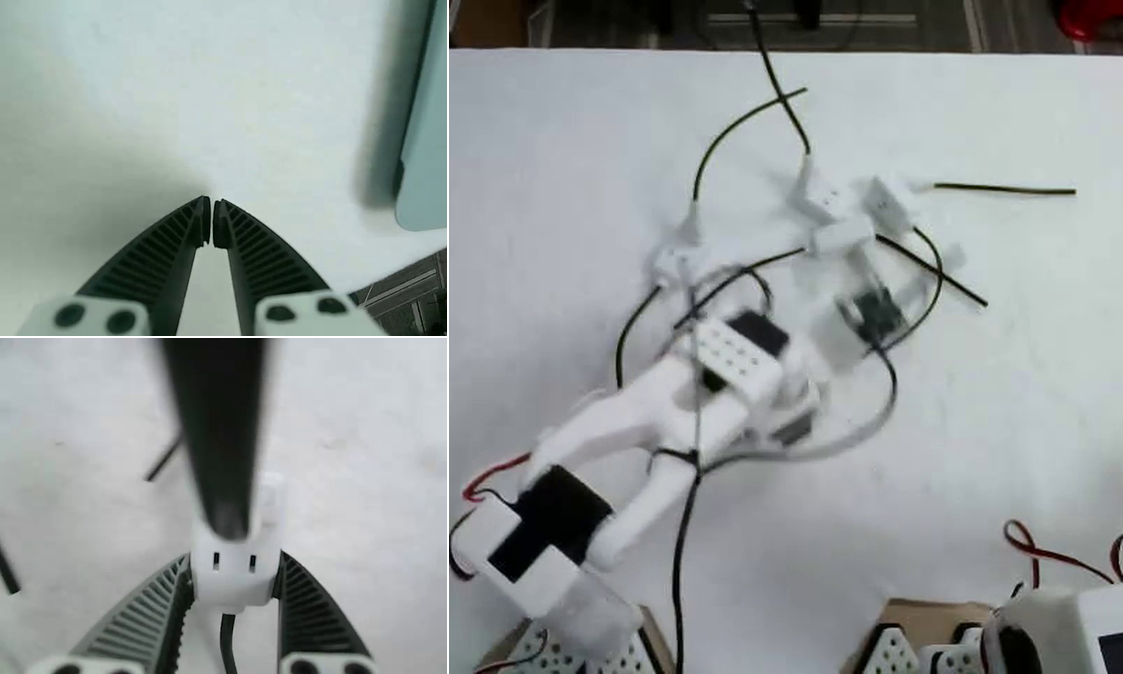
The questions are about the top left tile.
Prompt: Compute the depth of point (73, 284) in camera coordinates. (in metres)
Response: ~0.141 m

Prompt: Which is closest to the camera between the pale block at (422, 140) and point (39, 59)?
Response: point (39, 59)

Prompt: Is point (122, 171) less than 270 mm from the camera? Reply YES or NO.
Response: YES

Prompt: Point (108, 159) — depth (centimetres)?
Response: ~12.3 cm

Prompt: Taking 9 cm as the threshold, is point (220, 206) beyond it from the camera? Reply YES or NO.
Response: YES

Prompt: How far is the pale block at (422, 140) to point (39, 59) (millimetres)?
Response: ~146 mm

